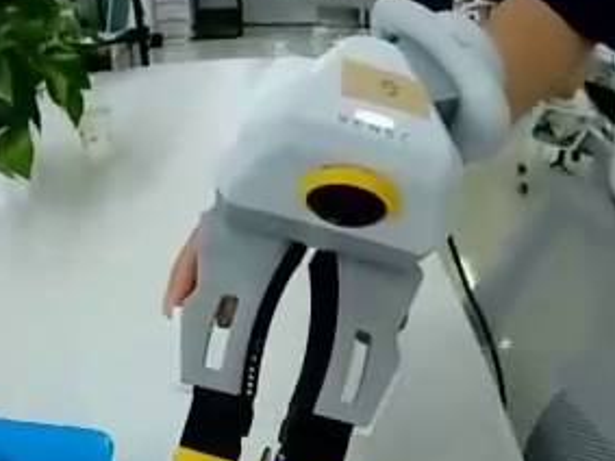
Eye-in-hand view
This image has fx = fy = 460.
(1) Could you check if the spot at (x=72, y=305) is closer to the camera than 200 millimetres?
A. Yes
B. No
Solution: B
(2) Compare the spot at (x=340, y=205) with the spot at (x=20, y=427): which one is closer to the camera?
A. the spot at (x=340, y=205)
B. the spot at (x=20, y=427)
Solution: A
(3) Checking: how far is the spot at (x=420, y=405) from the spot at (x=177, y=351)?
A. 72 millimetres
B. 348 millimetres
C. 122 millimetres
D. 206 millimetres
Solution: D
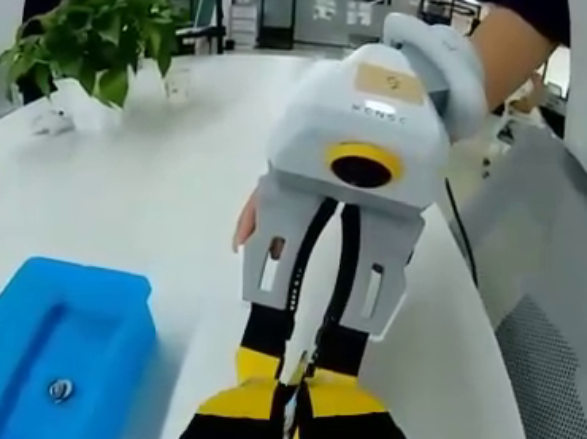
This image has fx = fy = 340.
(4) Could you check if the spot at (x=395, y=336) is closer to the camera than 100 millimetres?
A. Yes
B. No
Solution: B
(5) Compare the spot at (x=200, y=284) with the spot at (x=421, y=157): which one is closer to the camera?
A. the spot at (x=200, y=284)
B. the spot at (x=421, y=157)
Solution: B
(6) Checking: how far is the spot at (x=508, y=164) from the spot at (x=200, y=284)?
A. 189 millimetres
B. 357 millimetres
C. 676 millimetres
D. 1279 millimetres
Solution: B
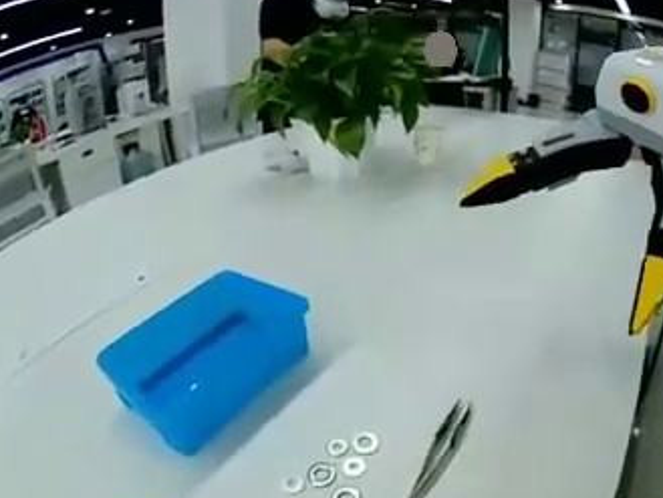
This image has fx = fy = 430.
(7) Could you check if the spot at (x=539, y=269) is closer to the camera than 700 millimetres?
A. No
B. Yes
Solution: B
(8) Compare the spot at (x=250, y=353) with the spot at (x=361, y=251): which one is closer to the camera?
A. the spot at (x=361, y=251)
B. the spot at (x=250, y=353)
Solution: B
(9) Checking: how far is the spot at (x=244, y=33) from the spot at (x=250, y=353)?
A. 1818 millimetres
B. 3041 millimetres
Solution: B
